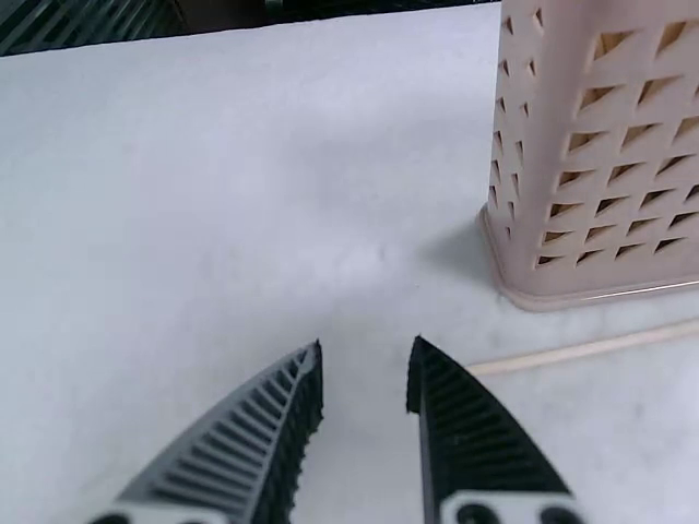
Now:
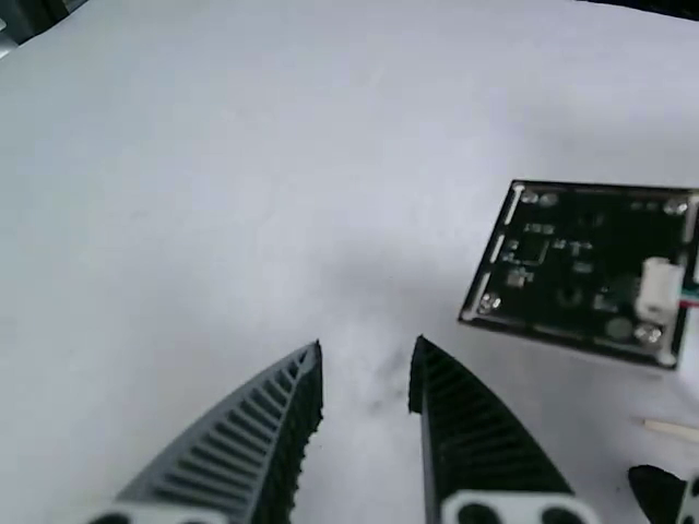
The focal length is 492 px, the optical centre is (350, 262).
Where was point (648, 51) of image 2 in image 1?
[379, 50]
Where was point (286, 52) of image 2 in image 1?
[50, 154]
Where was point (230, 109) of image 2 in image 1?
[3, 229]
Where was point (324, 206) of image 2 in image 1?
[120, 291]
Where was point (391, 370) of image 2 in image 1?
hidden
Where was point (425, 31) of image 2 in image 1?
[183, 92]
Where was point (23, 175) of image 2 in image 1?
out of view
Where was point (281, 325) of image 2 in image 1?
[100, 428]
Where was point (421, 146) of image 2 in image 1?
[202, 200]
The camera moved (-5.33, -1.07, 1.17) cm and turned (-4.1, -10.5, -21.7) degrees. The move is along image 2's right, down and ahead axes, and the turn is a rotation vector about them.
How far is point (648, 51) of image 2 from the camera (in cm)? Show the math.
In image 1: (379, 50)
Lens distortion: small
With the camera's turn undone = (379, 50) rotated by (4.1, 10.5, 21.7) degrees = (563, 43)
Disparity in x = 563 − 648 = -85 px
Pixels from centre = 563 − 350 = 213 px
Depth = (focal length × move right − pixels from centre × move ahead) / disparity = (492 × (-5.33) − 213 × 1.17) / (-85) = (-2622.36 − 249.21) / (-85) = -2871.57 / (-85) = 33.8 cm
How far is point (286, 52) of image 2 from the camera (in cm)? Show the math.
In image 1: (50, 154)
Lens distortion: small
With the camera's turn undone = (50, 154) rotated by (4.1, 10.5, 21.7) degrees = (217, 45)
Disparity in x = 217 − 286 = -69 px
Pixels from centre = 217 − 350 = -133 px
Depth = (focal length × move right − pixels from centre × move ahead) / disparity = (492 × (-5.33) − (-133) × 1.17) / (-69) = (-2622.36 − (-155.61)) / (-69) = -2466.75 / (-69) = 35.8 cm
